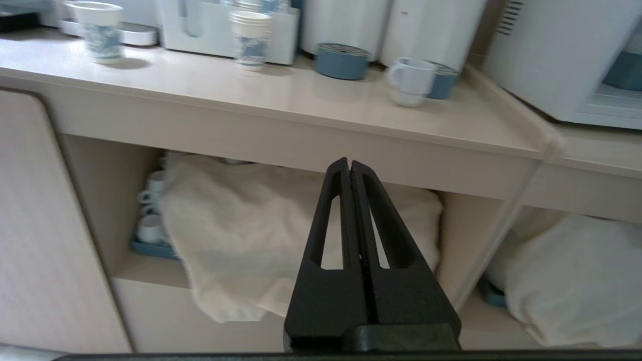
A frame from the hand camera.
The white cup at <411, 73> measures 8.1 centimeters across.
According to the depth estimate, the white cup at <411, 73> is 56.6 centimeters from the camera.
